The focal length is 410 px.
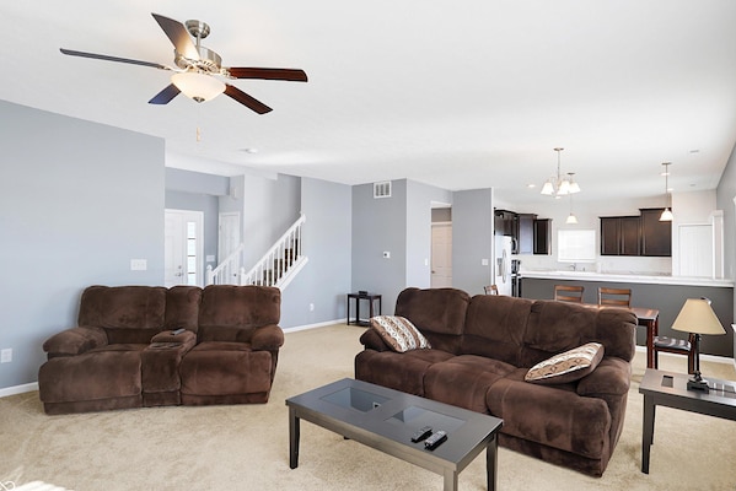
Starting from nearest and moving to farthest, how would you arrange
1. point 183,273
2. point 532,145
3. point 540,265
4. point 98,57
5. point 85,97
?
point 98,57
point 85,97
point 532,145
point 183,273
point 540,265

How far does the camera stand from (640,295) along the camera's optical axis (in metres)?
5.72

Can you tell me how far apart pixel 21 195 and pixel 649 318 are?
20.5 ft

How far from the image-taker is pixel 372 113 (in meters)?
3.82

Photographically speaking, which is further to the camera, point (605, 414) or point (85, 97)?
point (85, 97)

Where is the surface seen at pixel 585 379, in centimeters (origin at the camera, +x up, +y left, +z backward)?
(-87, -140, -261)

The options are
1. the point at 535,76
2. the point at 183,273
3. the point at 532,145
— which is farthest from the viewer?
the point at 183,273

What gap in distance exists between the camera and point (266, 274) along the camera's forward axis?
22.4 feet

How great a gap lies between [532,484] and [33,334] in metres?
4.46

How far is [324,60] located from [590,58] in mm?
1768

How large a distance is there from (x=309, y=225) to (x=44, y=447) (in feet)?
15.5

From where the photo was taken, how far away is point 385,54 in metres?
2.68

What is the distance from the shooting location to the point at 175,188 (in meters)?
6.53

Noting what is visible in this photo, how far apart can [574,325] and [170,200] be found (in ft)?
21.6

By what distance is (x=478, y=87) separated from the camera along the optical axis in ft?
10.5

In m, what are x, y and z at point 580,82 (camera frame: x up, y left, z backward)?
(1.23, -1.60, -3.04)

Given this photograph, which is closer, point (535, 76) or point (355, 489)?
point (355, 489)

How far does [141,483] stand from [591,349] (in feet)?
9.78

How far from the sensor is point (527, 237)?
34.0 feet

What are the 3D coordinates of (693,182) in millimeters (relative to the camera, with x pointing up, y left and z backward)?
(1117, -5738, -7083)

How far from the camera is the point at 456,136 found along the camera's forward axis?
4535 millimetres

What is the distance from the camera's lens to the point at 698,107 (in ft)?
11.4

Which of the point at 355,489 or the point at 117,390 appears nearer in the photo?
the point at 355,489
